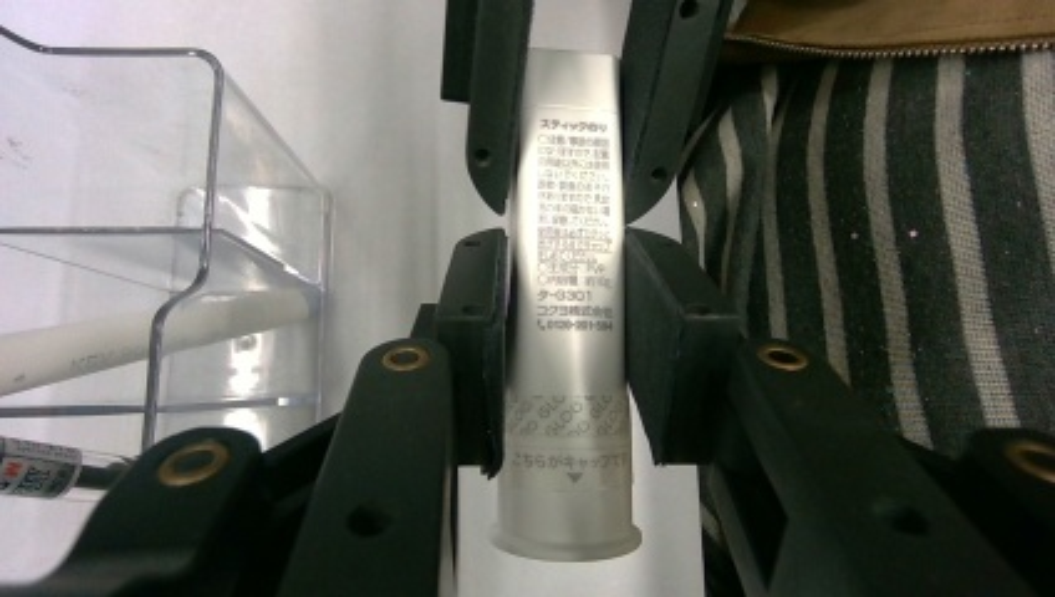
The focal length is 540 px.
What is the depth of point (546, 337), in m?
0.086
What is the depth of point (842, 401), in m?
0.064
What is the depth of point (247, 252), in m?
0.139
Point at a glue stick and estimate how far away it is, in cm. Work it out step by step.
Position in the image: (568, 312)
Opposite edges: (568, 53), (568, 560)
Size in pixels = 560 − 53 = 507 px
Real size ≈ 8.3 cm
Distance from the camera = focal length × real size / size in pixels = 540 × 8.3 / 507 = 8.8 cm
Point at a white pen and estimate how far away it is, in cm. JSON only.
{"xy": [103, 351], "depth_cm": 12.5}
